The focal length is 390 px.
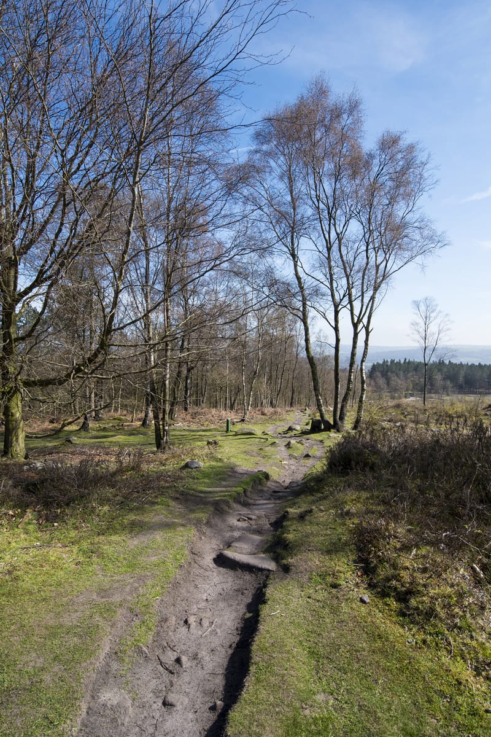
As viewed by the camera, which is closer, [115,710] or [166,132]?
[115,710]

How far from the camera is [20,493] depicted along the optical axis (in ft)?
19.3

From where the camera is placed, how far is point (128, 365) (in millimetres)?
5664

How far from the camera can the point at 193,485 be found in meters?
7.62

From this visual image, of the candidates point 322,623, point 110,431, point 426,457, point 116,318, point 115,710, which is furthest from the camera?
point 110,431

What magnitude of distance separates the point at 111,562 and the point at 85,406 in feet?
7.51

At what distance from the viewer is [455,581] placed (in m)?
3.83

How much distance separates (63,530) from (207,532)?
202 centimetres

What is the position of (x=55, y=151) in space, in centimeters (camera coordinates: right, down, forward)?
(-193, -221, 398)

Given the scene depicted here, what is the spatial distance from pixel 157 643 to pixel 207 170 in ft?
15.5

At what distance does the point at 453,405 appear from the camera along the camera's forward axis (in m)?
22.4

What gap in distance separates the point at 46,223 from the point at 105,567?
4197 millimetres

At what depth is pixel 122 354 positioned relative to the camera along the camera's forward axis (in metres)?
4.84

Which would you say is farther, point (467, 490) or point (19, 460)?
point (19, 460)

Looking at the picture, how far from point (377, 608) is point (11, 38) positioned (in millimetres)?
6778

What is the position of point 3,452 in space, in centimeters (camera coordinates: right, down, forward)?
(-559, 195, 904)

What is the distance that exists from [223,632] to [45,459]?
6.27m

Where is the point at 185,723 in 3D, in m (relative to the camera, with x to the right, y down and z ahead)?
(-0.42, 2.48, 2.74)

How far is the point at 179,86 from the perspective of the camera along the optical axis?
356cm

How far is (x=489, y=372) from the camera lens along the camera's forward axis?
3118 inches

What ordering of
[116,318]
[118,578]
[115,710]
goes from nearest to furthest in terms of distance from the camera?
[115,710] < [118,578] < [116,318]

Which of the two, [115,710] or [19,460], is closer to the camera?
[115,710]

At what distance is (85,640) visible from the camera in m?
3.26
